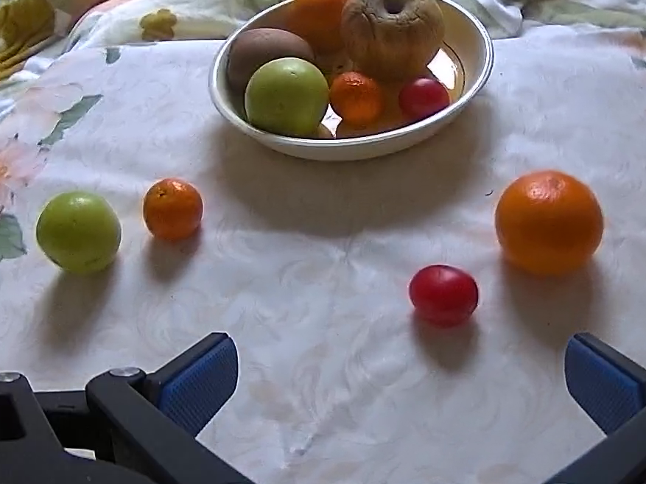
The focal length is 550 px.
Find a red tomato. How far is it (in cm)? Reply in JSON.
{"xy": [443, 295], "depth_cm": 25.6}
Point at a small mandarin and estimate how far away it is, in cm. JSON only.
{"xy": [173, 208], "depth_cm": 29.5}
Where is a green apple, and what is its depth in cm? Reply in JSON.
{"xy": [79, 230], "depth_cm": 27.0}
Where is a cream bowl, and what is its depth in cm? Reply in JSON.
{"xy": [482, 52], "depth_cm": 36.1}
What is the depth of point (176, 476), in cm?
6.0
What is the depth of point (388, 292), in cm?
28.1
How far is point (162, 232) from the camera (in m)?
0.298
